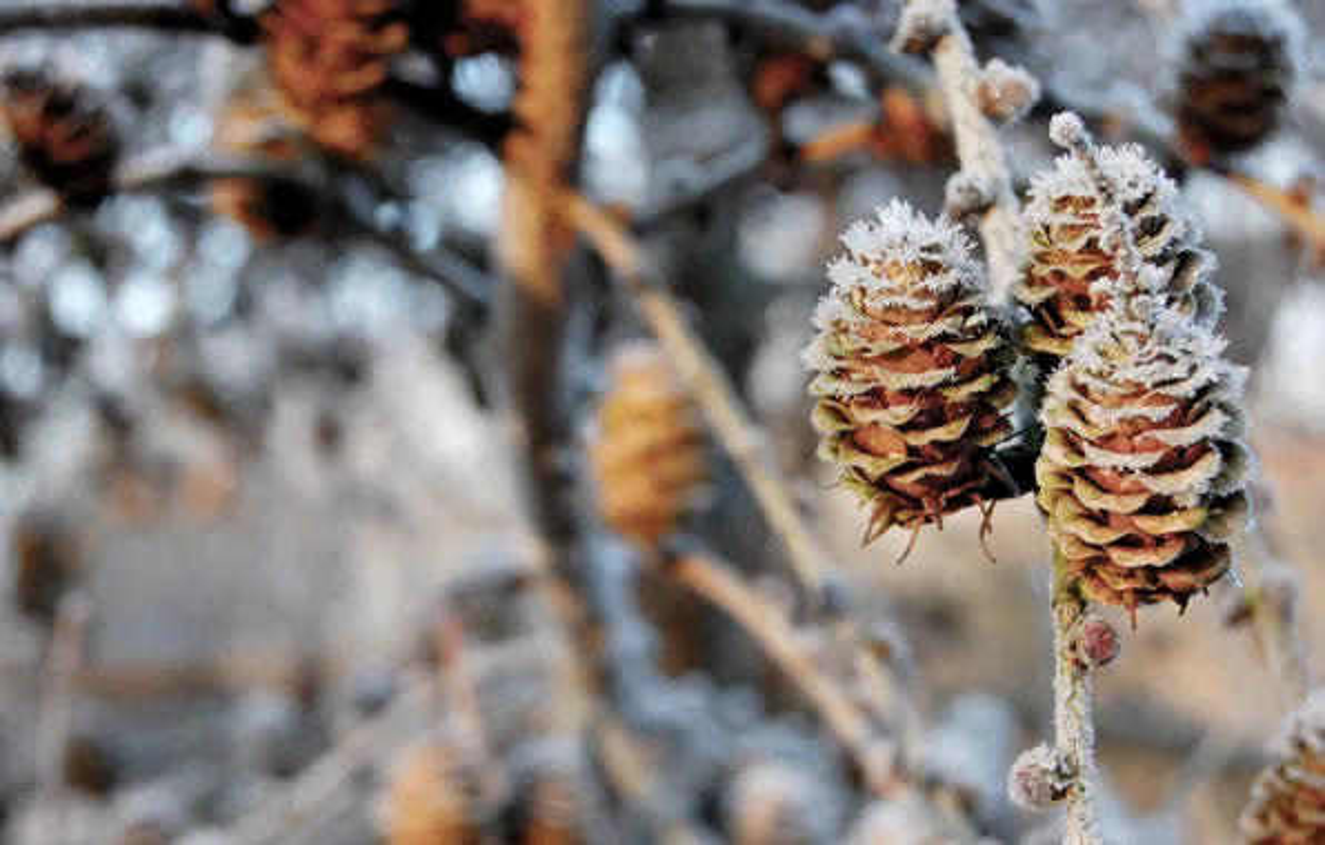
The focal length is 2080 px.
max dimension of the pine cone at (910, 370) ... 3.2 centimetres
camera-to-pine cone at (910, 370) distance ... 20.6 centimetres
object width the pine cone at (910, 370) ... 2.0 centimetres
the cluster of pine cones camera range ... 19.5 centimetres
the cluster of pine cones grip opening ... 4.4 centimetres
